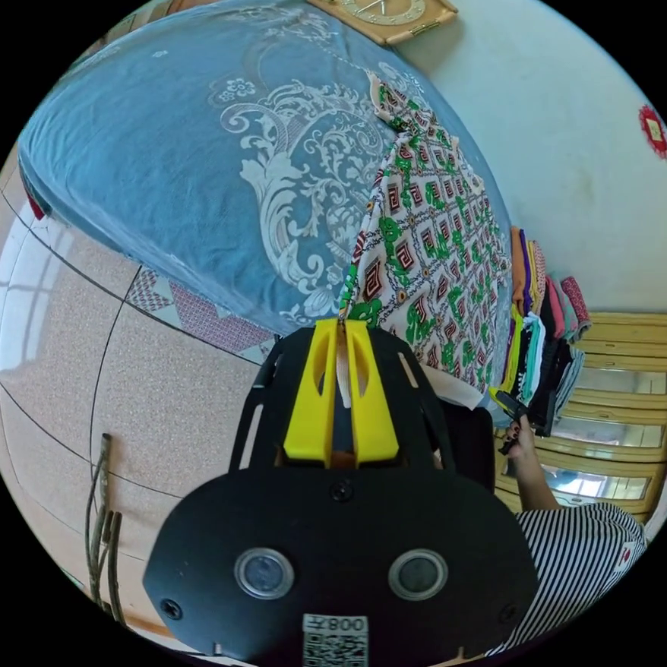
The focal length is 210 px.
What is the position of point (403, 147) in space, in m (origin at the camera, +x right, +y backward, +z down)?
(0.166, -0.379, -0.448)

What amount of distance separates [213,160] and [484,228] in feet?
3.11

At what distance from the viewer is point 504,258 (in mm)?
842

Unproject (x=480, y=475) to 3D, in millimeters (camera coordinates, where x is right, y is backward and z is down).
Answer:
(529, -559, 525)

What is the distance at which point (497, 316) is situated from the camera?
789mm

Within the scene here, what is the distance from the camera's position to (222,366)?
849 mm

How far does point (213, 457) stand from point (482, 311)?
1.30m

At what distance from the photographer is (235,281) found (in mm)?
253

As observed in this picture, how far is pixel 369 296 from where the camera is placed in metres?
0.31

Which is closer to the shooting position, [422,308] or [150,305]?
[422,308]

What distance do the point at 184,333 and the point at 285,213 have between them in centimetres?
76.2

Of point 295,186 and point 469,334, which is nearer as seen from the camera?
point 295,186

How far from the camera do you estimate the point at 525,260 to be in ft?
3.03

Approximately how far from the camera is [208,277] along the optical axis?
0.25 m

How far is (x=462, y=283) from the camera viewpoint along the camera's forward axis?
1.763 ft

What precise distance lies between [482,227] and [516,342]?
676mm

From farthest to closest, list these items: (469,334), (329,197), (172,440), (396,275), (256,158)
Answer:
(172,440)
(469,334)
(396,275)
(329,197)
(256,158)

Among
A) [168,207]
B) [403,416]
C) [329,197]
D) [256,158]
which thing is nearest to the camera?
[403,416]

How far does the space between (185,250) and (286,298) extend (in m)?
0.15

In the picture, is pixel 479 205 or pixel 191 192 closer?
pixel 191 192

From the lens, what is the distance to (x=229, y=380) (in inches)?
34.16

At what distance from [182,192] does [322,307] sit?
9.18 inches

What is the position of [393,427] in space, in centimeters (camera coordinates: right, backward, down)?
(2.1, -6.8, 3.3)
